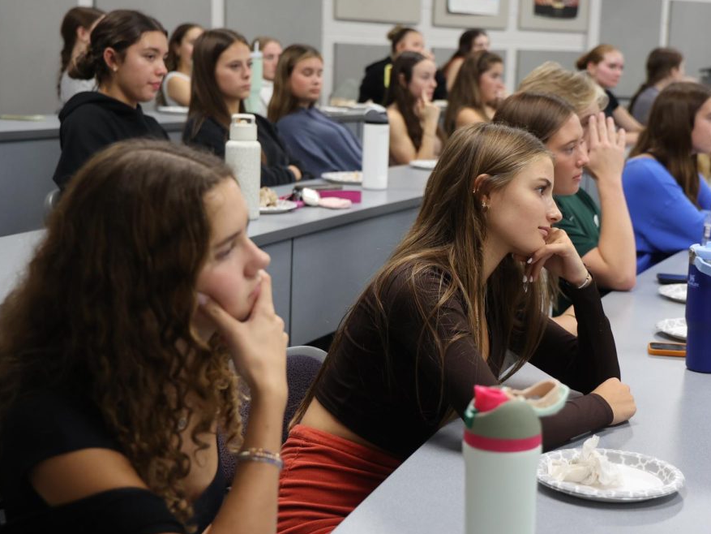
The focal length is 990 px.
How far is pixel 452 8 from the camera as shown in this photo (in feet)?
26.5

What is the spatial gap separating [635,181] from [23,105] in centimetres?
386

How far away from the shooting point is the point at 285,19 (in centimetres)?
690

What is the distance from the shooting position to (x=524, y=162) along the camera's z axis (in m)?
1.58

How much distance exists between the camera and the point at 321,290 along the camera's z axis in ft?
9.75

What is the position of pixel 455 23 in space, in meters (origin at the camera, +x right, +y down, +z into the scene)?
(0.82, -2.00, 8.15)

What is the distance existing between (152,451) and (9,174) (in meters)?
3.10

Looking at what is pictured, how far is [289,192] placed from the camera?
330 centimetres

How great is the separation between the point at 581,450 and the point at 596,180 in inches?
53.3

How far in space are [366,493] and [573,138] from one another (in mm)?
1076

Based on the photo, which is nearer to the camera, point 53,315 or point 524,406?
point 524,406

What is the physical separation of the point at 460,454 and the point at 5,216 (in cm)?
292

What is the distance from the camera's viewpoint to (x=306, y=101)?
4550 millimetres

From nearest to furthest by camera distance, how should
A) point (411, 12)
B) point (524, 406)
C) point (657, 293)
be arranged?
point (524, 406) → point (657, 293) → point (411, 12)

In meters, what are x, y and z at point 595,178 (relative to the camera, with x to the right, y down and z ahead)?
(0.61, -0.23, 2.52)

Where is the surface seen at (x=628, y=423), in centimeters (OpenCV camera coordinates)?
(41, 24, 149)

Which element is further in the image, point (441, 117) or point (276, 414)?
point (441, 117)

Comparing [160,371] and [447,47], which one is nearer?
[160,371]

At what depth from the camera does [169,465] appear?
1.04 metres

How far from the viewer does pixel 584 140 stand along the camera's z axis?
8.08 feet

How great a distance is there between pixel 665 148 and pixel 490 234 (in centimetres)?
176

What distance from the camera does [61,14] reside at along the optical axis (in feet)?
18.4

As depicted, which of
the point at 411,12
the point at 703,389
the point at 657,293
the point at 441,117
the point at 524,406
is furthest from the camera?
the point at 411,12
